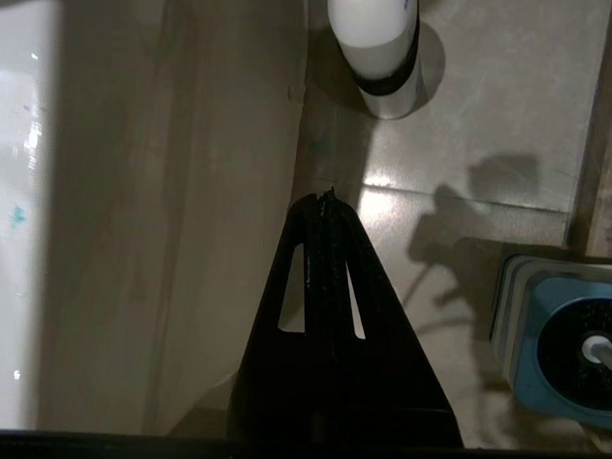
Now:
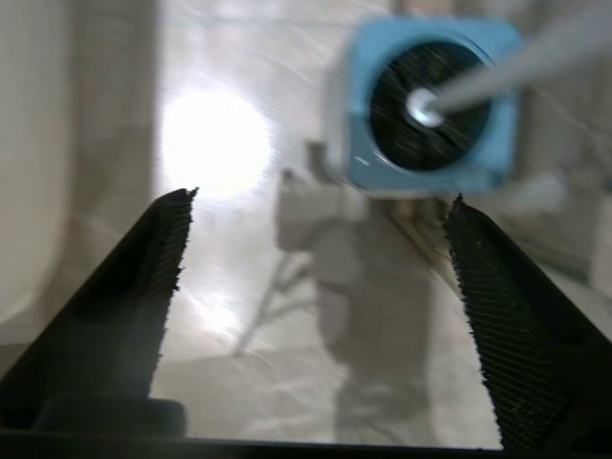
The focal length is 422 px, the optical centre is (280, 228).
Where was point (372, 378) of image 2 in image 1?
out of view
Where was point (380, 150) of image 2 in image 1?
[545, 379]
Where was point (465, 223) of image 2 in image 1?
on the gripper
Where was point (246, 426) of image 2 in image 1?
out of view
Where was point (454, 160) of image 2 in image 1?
out of view
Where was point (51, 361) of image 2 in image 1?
on the gripper
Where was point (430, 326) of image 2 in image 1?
out of view
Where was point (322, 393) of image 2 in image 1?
out of view
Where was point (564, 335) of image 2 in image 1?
on the gripper
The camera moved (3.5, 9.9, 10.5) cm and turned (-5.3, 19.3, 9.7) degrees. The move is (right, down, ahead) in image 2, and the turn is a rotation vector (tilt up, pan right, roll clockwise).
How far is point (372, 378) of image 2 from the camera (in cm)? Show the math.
Match in image 1: out of view, so can't triangulate
Estimated depth: about 47.4 cm
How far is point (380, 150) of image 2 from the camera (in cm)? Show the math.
Match in image 1: (545, 379)
Lens distortion: small
Corrected for the turn = (545, 379) rotated by (5.3, -19.3, -9.7) degrees = (387, 291)
Disparity in y = 291 - 150 = 141 px
Pixels from centre = 291 - 228 = 63 px
Depth = (focal length * move down - pixels from centre * move ahead) / disparity = (422 * 9.9 - 63 * 10.5) / 141 = (4177.8 - 661.5) / 141 = 3516.3 / 141 = 24.9 cm
